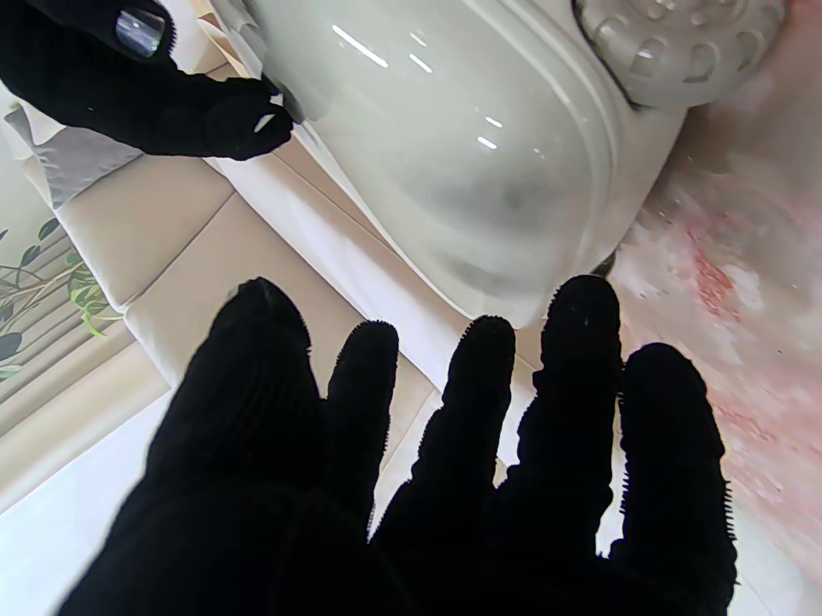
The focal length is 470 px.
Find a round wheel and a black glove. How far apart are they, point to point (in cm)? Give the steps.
Round wheel: at (682, 48), depth ≈ 12.5 cm
Black glove: at (107, 91), depth ≈ 19.4 cm
Offset across the image ≈ 19.7 cm
Depth offset = 19.4 - 12.5 = 6.9 cm
Straight-line distance = √(offset across the image² + depth offset²) = √(19.7² + 6.9²) = 20.9 cm
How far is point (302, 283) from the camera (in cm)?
57.5
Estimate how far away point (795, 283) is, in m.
0.20
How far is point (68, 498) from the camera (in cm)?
51.8
